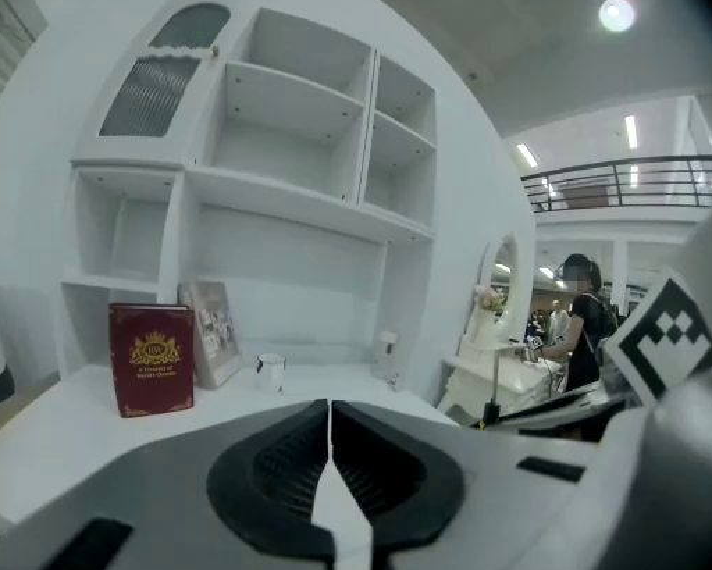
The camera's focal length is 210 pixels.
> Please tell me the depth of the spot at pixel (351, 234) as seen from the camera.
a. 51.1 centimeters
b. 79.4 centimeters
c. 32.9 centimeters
b
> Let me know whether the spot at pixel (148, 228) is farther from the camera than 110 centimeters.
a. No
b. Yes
a
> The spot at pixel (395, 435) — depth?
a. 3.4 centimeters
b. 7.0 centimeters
b
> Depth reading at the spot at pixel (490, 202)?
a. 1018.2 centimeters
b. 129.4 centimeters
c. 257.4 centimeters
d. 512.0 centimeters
b
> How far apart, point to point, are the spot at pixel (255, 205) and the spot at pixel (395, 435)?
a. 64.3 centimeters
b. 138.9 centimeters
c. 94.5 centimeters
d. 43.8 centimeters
a
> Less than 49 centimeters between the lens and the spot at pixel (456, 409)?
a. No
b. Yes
a
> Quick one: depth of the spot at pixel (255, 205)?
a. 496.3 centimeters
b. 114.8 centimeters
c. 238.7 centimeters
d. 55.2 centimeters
d
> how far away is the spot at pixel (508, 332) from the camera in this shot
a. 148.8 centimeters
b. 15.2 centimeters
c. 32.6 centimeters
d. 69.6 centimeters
a
